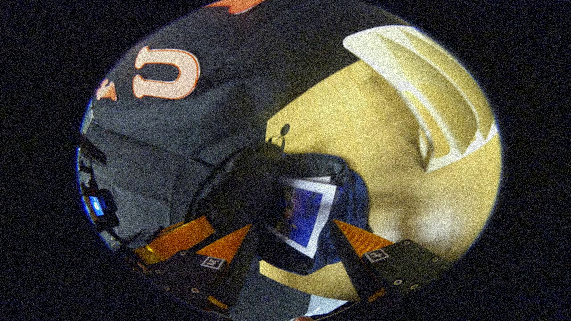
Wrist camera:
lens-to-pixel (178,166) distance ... 598 millimetres.
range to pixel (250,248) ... 111 millimetres.
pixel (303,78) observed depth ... 428 millimetres.
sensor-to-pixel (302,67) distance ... 371 millimetres.
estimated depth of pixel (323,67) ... 377 millimetres.
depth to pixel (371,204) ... 240 millimetres.
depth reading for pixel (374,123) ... 274 millimetres.
